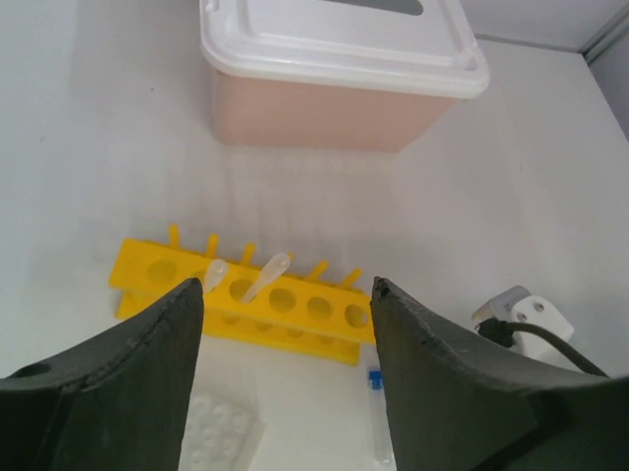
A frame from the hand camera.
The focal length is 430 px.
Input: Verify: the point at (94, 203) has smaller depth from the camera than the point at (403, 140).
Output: Yes.
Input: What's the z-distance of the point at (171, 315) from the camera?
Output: Approximately 10.6 cm.
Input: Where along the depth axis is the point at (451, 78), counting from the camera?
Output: Approximately 42.1 cm.
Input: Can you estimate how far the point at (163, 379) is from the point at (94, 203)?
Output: Approximately 37.5 cm.
